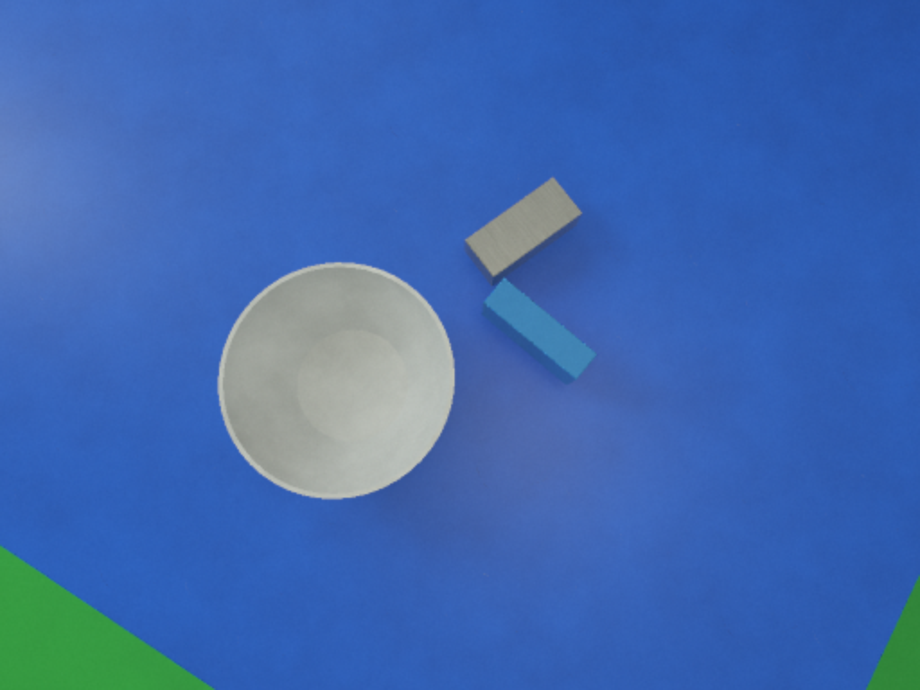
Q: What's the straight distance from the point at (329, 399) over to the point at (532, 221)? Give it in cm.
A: 22
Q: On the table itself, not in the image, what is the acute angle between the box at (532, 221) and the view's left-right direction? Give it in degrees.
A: 36
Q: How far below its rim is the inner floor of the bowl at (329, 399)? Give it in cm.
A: 6
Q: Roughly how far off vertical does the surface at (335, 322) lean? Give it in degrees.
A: 41
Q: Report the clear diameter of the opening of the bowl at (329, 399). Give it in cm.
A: 17
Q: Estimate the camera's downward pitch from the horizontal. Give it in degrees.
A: 81
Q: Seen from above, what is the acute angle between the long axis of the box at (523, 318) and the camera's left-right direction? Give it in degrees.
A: 41
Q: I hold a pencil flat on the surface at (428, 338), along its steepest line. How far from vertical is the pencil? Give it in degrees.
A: 27
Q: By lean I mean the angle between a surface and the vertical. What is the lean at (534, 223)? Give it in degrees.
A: 90
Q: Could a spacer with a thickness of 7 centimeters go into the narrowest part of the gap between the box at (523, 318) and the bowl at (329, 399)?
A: no
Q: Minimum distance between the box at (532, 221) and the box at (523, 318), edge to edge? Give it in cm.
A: 1
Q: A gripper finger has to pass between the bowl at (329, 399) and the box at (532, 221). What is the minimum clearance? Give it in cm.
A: 7
